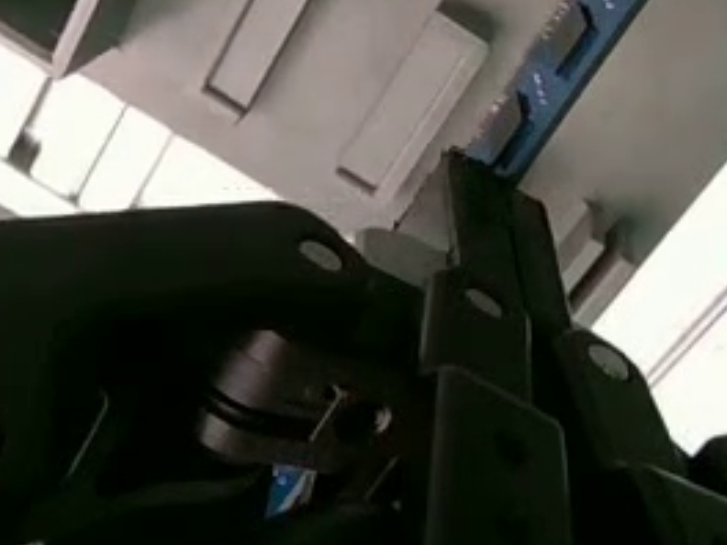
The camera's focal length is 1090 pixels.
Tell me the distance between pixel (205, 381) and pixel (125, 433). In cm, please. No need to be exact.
About 1 centimetre
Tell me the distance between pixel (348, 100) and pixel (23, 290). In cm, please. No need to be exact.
About 22 centimetres
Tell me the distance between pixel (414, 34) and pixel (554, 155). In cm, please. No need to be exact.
About 5 centimetres
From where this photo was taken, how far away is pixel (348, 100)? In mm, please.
About 307 millimetres
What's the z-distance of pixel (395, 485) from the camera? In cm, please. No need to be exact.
About 9 centimetres
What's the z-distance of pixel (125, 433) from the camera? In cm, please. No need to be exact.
About 10 centimetres
